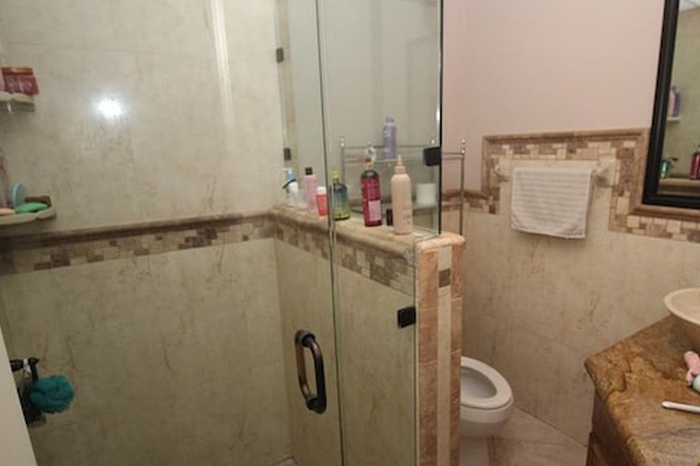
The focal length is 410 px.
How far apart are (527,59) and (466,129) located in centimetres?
49

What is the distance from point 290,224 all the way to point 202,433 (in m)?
1.06

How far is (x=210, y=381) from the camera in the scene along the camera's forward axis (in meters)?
1.87

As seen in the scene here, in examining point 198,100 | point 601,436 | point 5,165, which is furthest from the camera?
point 198,100

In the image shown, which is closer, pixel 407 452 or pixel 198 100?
pixel 407 452

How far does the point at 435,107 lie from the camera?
171 cm

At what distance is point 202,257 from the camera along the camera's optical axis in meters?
1.80

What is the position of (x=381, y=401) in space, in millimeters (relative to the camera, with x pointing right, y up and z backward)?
(110, -570, -1339)

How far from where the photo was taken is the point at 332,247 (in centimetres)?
151

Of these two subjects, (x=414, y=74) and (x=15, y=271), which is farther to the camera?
(x=414, y=74)

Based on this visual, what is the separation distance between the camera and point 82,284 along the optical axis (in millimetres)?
1611

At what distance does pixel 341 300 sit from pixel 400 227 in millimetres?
419

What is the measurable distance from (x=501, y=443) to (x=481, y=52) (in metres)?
2.13

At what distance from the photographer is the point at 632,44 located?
1.64 metres

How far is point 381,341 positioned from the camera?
1.30 meters

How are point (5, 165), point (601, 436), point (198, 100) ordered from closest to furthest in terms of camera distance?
point (601, 436) < point (5, 165) < point (198, 100)

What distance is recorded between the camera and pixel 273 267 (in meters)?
1.95

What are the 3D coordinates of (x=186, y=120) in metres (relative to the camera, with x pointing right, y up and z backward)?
(-0.64, 0.44, -1.71)

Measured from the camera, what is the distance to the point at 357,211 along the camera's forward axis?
5.17 feet

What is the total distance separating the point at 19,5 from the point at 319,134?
1.04 meters

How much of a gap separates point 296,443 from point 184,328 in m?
0.83

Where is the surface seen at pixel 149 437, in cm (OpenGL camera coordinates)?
(-86, -89, -178)

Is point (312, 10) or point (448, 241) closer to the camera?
point (448, 241)
